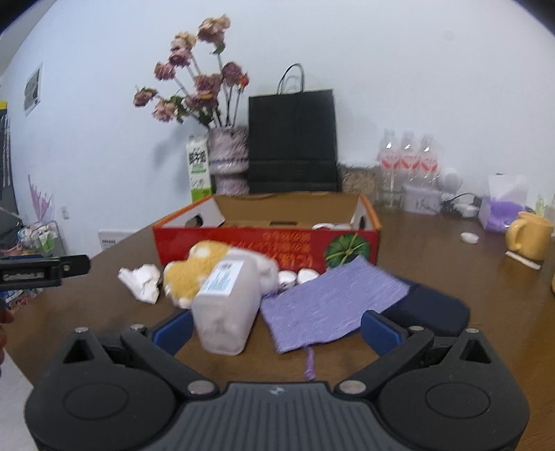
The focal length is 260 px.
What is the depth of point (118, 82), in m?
0.824
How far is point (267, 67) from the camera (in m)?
0.688
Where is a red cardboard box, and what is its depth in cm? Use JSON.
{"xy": [270, 220], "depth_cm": 56.4}
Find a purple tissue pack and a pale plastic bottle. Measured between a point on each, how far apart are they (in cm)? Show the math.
Purple tissue pack: at (496, 215), depth: about 45.5 cm
Pale plastic bottle: at (226, 304), depth: about 20.1 cm
Gap in the image plane: about 58.6 cm
Depth gap = 45.5 - 20.1 = 25.4 cm
Total distance = sqrt(gap in the image plane^2 + depth gap^2) = sqrt(58.6^2 + 25.4^2) = 63.9 cm
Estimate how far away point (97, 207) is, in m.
1.136
